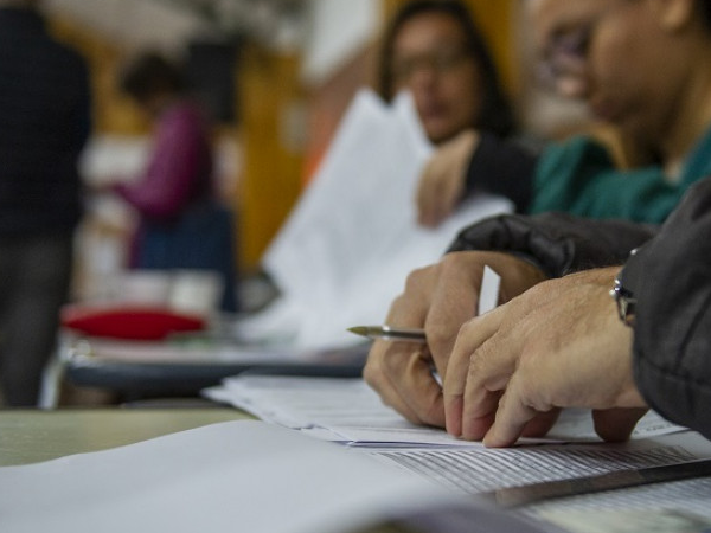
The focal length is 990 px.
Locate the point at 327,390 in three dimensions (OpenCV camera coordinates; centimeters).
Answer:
(-2, 9, 69)

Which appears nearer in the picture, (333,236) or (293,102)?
(333,236)

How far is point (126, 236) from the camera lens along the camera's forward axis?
14.5 feet

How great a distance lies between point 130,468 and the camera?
0.34 meters

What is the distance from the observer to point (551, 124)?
3.91 m

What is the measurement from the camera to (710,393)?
13.1 inches

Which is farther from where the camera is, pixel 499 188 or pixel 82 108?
pixel 82 108

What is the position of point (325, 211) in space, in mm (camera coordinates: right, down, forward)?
(-33, -62, 1144)

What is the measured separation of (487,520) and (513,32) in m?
3.08

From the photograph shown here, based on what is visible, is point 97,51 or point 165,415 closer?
point 165,415

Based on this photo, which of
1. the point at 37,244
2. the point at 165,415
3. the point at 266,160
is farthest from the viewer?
the point at 266,160

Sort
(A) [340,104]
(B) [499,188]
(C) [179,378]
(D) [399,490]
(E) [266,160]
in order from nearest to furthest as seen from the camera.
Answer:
(D) [399,490], (C) [179,378], (B) [499,188], (A) [340,104], (E) [266,160]

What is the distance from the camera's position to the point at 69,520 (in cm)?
26

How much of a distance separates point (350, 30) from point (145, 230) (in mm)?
3899

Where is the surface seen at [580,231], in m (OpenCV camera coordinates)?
(0.14, -0.02, 0.59)

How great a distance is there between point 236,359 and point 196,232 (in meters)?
2.50

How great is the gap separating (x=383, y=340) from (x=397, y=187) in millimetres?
435

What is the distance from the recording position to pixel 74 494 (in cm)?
30

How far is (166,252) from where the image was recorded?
3251 mm

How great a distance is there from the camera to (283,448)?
31 cm

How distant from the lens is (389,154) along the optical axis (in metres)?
1.03

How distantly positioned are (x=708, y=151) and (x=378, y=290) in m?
0.41

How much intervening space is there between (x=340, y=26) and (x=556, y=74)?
612cm
